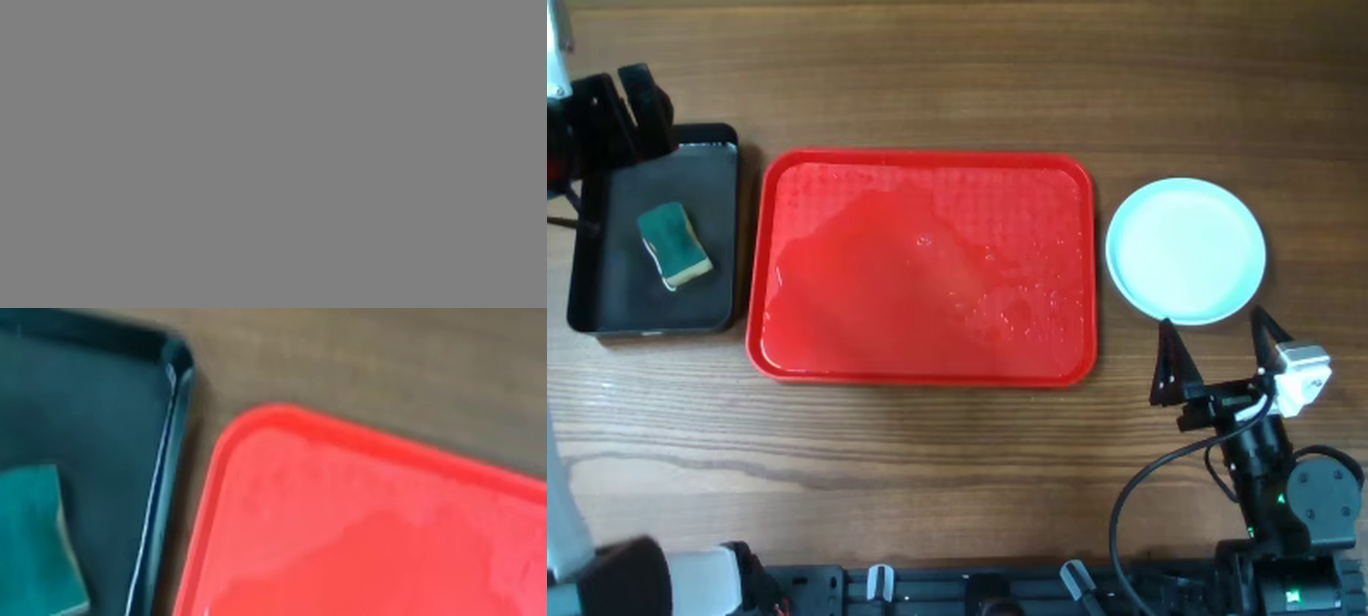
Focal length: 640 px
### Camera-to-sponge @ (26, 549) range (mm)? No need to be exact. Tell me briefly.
Somewhere near 356 mm.

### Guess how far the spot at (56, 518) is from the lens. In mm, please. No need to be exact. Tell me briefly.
Approximately 370 mm.

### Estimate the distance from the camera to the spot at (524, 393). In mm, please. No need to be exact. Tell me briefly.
509 mm.

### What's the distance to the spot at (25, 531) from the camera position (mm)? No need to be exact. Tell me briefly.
359 mm from the camera.

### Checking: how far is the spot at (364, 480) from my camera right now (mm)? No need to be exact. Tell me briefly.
Depth: 458 mm.

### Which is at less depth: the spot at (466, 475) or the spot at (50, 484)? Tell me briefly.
Closer: the spot at (50, 484)

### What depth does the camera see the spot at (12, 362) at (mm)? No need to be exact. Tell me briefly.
Depth: 404 mm.

